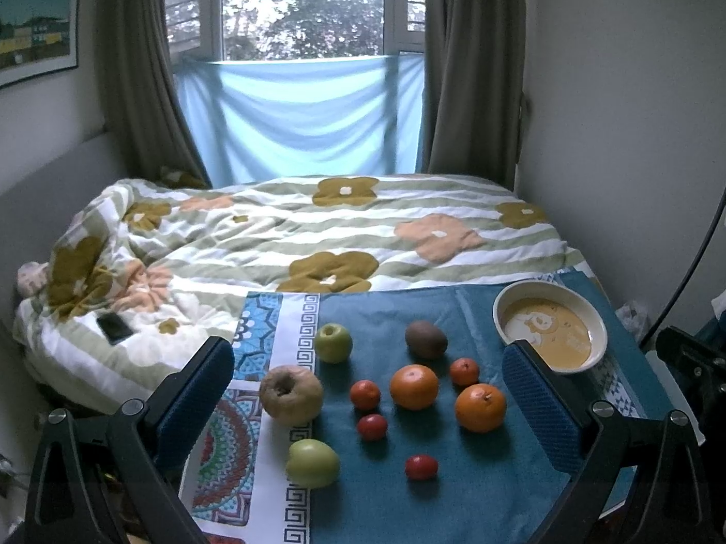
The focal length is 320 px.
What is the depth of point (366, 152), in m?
1.666
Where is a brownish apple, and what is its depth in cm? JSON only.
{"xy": [290, 393], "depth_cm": 30.8}
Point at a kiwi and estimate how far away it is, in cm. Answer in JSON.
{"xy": [425, 339], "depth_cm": 40.3}
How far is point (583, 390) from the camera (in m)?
0.339
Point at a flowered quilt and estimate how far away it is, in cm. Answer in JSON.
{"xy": [320, 238], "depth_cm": 102.3}
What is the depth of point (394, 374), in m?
0.356
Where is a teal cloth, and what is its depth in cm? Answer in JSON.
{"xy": [455, 501], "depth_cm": 24.1}
